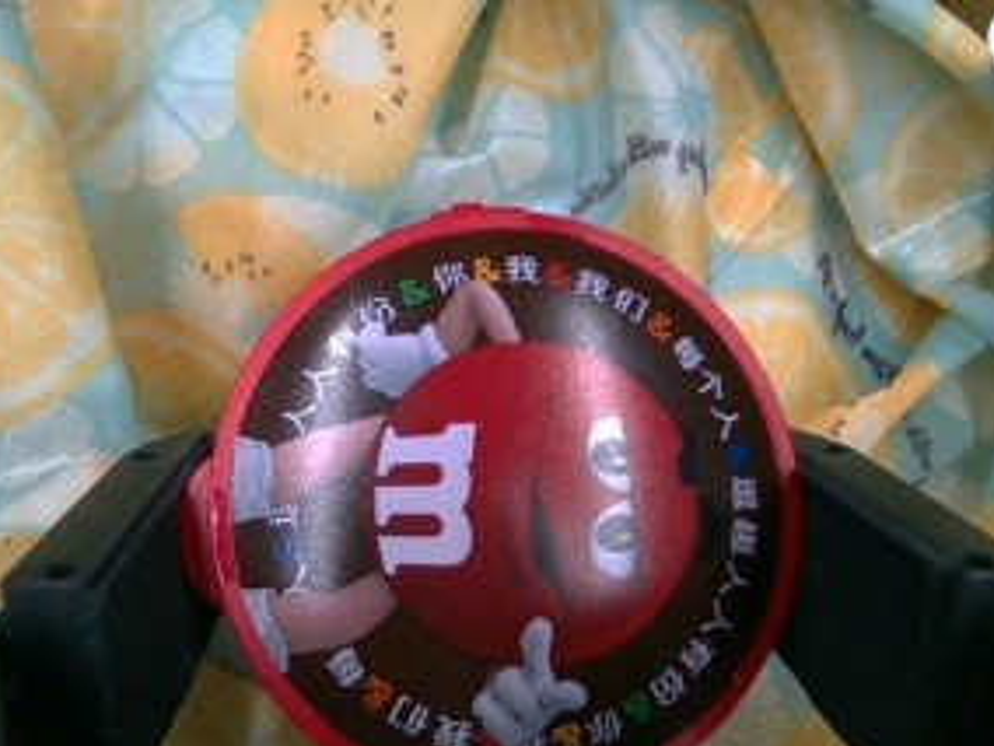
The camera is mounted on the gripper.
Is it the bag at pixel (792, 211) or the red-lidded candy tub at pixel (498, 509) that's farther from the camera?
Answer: The bag is more distant.
